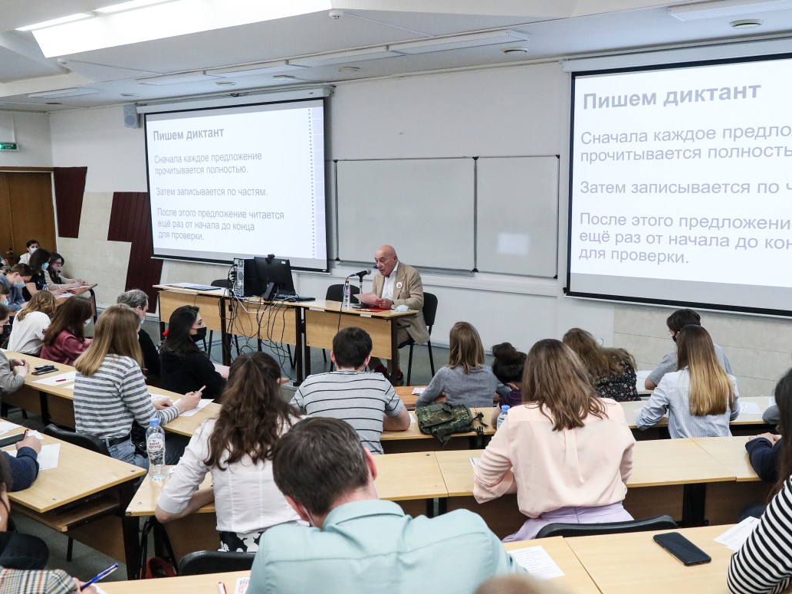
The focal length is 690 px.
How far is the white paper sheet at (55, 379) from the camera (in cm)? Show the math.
Edges: (33, 382), (74, 382)
True span ≈ 26.7 cm
Apparent span = 74 - 33 = 41 px
Depth = focal length · true span / apparent span = 690 · 26.7 / 41 = 449.3 cm
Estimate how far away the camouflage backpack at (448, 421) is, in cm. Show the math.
Edges: (418, 426), (482, 414)
True span ≈ 33.9 cm
Apparent span = √((482 - 418)² + (426 - 414)²) = 65 px
Depth = focal length · true span / apparent span = 690 · 33.9 / 65 = 359.9 cm
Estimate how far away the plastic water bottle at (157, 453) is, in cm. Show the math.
Edges: (154, 417), (158, 482)
True span ≈ 29.0 cm
Apparent span = √((158 - 154)² + (482 - 417)²) = 65 px
Depth = focal length · true span / apparent span = 690 · 29.0 / 65 = 307.8 cm
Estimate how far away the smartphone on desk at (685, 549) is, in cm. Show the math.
Edges: (653, 537), (710, 560)
True span ≈ 20.0 cm
Apparent span = √((710 - 653)² + (560 - 537)²) = 61 px
Depth = focal length · true span / apparent span = 690 · 20.0 / 61 = 226.2 cm
